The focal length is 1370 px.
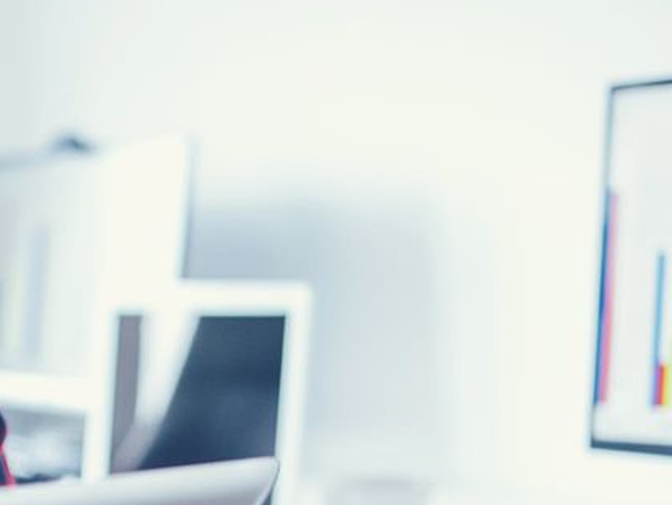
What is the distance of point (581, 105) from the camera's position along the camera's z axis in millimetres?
1602

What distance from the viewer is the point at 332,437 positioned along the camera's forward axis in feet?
6.01

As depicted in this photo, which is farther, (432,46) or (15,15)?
(15,15)

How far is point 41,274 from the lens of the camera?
1962 mm

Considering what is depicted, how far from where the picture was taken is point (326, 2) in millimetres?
1859

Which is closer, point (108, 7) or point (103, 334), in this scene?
point (103, 334)

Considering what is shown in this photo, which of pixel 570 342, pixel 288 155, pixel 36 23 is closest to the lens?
pixel 570 342

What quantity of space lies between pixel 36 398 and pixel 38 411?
19mm

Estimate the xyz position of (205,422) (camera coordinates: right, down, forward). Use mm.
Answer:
(-145, 190, 1513)

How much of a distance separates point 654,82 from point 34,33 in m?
1.30

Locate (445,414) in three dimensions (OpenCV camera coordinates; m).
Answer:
(0.14, 0.20, 1.72)

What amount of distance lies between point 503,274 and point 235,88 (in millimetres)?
527

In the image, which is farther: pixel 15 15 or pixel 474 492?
pixel 15 15

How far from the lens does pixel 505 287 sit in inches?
65.5

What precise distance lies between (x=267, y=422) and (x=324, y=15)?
2.08ft

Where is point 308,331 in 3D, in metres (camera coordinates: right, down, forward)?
(-0.03, 0.09, 1.50)

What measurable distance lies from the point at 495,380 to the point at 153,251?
1.52 ft

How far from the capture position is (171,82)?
6.73 feet

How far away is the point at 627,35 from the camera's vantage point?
1.57 meters

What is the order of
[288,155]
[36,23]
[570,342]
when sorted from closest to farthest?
1. [570,342]
2. [288,155]
3. [36,23]

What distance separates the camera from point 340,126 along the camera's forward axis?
6.02 feet

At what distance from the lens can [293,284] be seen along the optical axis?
1.69 meters

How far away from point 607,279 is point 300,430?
0.38m
